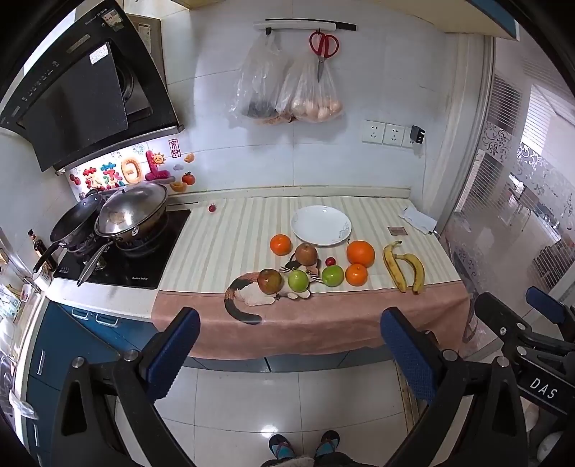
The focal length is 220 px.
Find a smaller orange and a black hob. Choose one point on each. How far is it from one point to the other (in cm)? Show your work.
Smaller orange: pixel (356, 274), depth ≈ 57.6 cm
Black hob: pixel (126, 271), depth ≈ 61.7 cm
Difference across the image ≈ 75.4 cm
Depth difference = 61.7 - 57.6 = 4.1 cm
Total distance = √(difference across the image² + depth difference²) = √(75.4² + 4.1²) = 75.5 cm
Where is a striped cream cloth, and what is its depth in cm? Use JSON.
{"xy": [220, 245], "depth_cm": 71.7}
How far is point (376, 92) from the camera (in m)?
0.608
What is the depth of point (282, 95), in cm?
54.7
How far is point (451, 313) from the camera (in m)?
0.579
